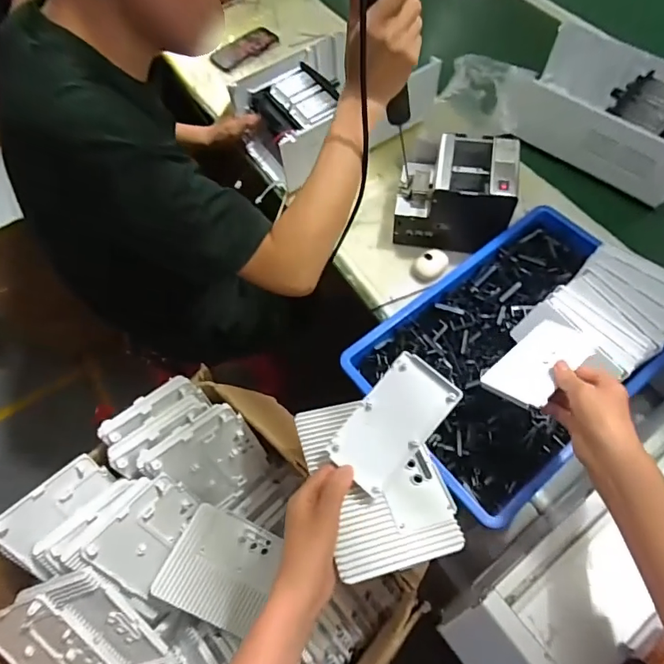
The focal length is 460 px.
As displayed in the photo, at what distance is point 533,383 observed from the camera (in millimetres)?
526

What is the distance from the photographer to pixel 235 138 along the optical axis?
909mm

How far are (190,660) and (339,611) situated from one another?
0.214m

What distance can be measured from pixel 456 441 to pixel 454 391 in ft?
0.593

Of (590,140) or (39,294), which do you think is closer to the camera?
(590,140)

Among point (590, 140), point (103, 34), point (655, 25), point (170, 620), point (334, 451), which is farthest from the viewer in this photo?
point (655, 25)

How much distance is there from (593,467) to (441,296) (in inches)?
13.39

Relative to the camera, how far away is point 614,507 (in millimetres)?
393

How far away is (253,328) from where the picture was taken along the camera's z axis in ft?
3.216

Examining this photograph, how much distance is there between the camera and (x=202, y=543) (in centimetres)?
63.7

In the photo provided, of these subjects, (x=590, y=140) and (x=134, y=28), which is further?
(x=590, y=140)

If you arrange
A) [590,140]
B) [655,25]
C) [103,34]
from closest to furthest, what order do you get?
1. [103,34]
2. [590,140]
3. [655,25]

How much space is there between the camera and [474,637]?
1.465 feet

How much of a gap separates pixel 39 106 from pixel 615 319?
0.791 meters

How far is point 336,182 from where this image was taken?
0.604 meters

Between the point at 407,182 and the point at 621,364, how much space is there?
42.5cm

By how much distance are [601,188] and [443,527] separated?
2.284 feet

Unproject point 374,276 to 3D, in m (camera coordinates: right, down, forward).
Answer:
(0.073, -0.095, 0.792)

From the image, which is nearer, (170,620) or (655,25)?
(170,620)

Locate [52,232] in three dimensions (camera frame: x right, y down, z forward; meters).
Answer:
(-0.437, -0.156, 0.722)

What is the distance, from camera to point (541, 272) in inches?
27.89

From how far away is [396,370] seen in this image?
47.8 cm

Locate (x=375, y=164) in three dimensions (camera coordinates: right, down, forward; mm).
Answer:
(85, -326, 896)
